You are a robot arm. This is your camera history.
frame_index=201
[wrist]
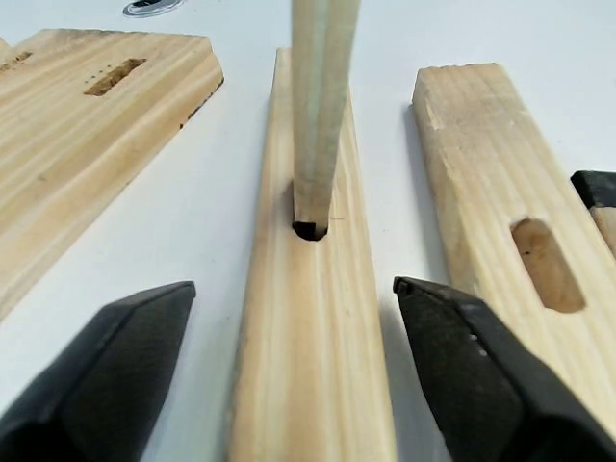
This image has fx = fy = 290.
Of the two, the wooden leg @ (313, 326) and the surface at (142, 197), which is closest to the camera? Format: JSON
{"answer": "wooden leg @ (313, 326)"}
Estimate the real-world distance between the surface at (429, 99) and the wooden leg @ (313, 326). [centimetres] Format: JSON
{"answer_cm": 13.4}
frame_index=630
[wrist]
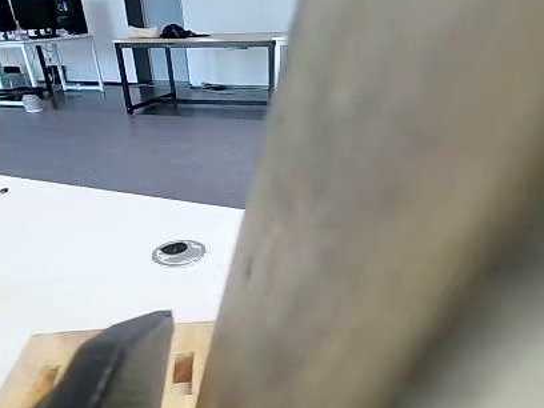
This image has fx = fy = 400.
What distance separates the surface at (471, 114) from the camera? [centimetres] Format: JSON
{"answer_cm": 8.0}
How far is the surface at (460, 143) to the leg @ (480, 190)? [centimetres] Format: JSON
{"answer_cm": 1.0}
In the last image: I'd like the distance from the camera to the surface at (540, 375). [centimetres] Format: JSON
{"answer_cm": 7.6}
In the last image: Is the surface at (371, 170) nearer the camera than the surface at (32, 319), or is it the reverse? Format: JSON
{"answer": "surface at (371, 170)"}
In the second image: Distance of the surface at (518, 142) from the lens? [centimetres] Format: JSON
{"answer_cm": 7.7}
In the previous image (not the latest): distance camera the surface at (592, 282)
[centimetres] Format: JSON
{"answer_cm": 9.1}
